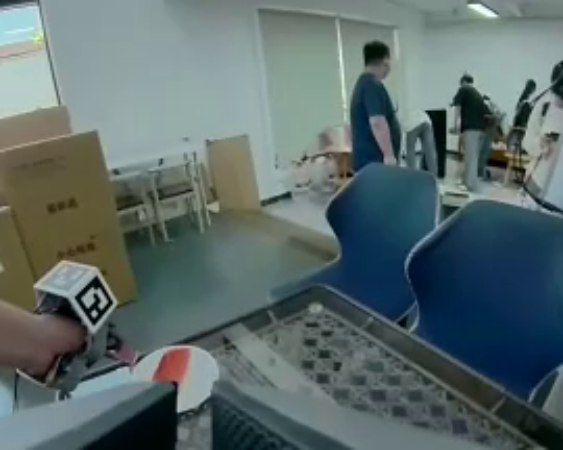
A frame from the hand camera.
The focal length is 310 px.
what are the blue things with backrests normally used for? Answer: sitting on
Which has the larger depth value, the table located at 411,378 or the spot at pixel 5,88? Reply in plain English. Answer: The spot at pixel 5,88, I'd say.
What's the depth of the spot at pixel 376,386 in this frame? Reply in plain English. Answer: 50 centimetres or so.
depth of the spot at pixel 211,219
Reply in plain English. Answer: The depth is 323 centimetres.
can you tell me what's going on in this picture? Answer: a gripper's view over a patterned table with a white plate on it and blue chairs around it, in a room with cardboard boxes and several people in the background.
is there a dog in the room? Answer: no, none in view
